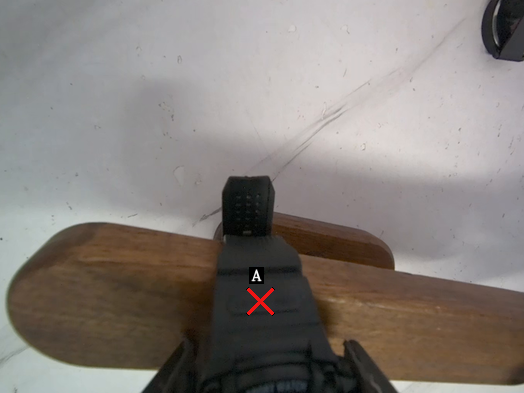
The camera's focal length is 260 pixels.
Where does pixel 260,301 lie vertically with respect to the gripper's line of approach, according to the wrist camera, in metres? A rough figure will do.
0.03 m up

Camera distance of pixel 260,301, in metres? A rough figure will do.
0.07 m

